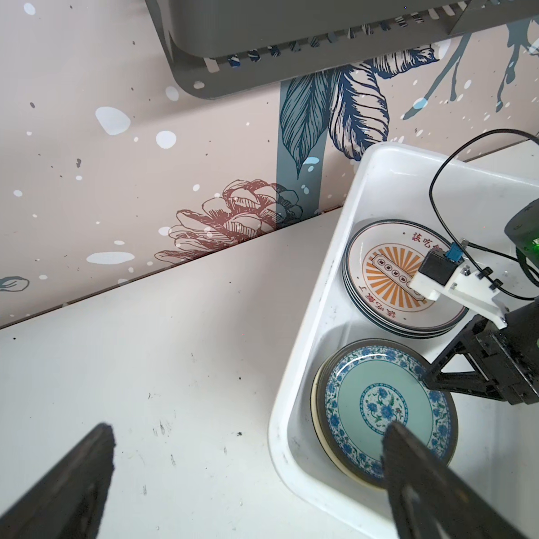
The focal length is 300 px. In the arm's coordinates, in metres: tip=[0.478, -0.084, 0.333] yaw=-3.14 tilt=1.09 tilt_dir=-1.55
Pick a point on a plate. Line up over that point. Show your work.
Plate: at (369, 390)
Going straight down, the gripper lands at: (252, 482)
Gap right in the picture ≈ 0.147 m
Gap up in the picture ≈ 0.088 m
Picture right, in the arm's axes = (cos(yaw), sin(yaw)) = (cos(-3.14), sin(-3.14)) = (-1.000, -0.002)
Picture up, in the arm's axes = (-sin(yaw), cos(yaw)) = (0.002, -1.000)
Move = gap right × picture right + gap up × picture up = 0.147 × (-1.000, -0.002) + 0.088 × (0.002, -1.000) = (-0.147, -0.088) m
Goal = tip + move = (0.478, -0.084) + (-0.147, -0.088) = (0.331, -0.172) m
Distance to move = √((-0.147)² + (-0.088)²) = 0.171 m
Lined up to begin with (within 0.02 m)? 0.171 ≥ 0.02, so no
